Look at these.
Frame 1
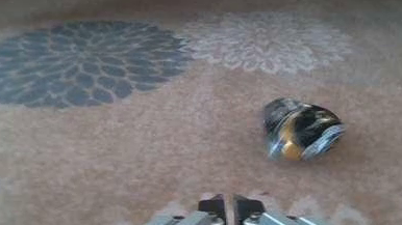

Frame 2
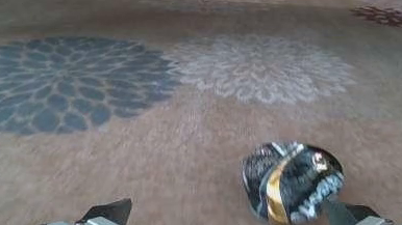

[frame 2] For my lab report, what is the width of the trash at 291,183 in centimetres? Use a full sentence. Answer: The true width of the trash at 291,183 is 9.1 cm.
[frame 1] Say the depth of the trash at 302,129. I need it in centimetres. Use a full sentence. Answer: Measured from the camera, the trash at 302,129 is 44.2 cm away.
